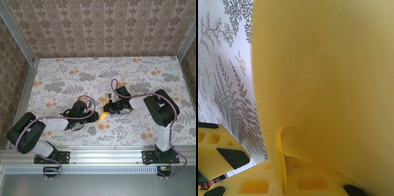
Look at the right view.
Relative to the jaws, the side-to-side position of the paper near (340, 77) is 20 millimeters right.
